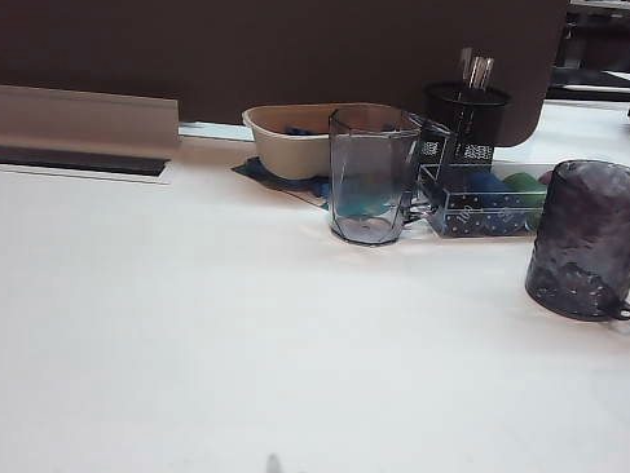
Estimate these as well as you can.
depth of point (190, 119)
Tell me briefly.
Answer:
I'd say 0.708 metres.
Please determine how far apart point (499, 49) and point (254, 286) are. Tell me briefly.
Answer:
That's roughly 0.416 metres.
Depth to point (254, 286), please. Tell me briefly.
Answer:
Roughly 0.432 metres.
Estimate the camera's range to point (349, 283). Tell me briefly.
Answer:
Its depth is about 0.444 metres.
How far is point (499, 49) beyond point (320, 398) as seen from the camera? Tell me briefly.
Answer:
Point (499, 49) is farther by 0.328 metres.
